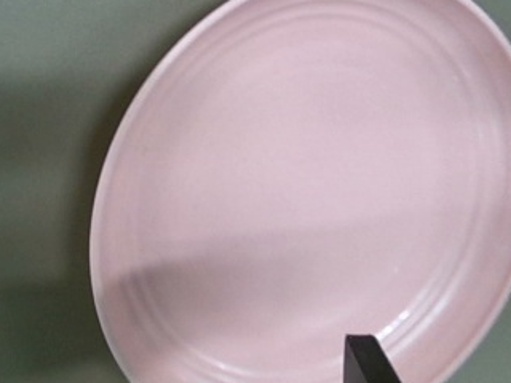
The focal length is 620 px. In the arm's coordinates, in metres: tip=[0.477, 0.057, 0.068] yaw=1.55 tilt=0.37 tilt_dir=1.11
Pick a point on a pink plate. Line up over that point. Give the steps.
Pink plate: pixel (324, 203)
Going straight down, the gripper lands at: (115, 253)
Offset right in the image ~ 0.091 m
Offset up in the image ~ 0.001 m
Image right, in the arm's axes = (cos(yaw), sin(yaw)) = (cos(1.55), sin(1.55)) = (0.021, 1.000)
Image up, in the arm's axes = (-sin(yaw), cos(yaw)) = (-1.000, 0.021)
Move = offset right * image right + offset up * image up = 0.091 * (0.021, 1.000) + 0.001 * (-1.000, 0.021) = (0.001, 0.091) m
Goal = tip + move = (0.477, 0.057) + (0.001, 0.091) = (0.478, 0.148) m
Length of the move = sqrt(0.001**2 + 0.091**2) = 0.091 m
Lined up to begin with (within 0.02 m)? 0.091 >= 0.02, so no
